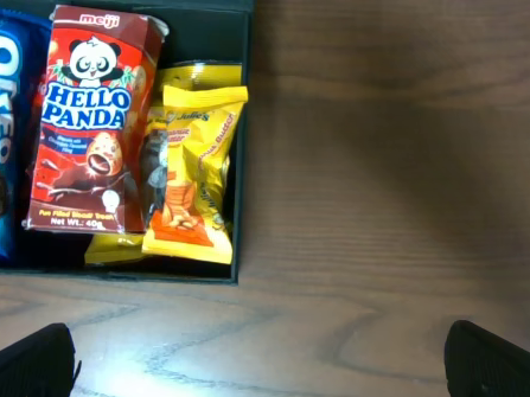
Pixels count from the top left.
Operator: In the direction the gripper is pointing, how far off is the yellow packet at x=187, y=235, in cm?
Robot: 14.1 cm
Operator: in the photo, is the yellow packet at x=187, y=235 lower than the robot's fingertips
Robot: No
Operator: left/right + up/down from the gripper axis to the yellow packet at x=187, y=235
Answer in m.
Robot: Left by 0.042 m, then down by 0.042 m
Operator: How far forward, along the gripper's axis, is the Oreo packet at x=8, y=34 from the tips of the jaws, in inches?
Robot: 7.9 in
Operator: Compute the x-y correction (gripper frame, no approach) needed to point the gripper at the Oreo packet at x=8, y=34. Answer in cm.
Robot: Left by 16.1 cm, then up by 7.3 cm
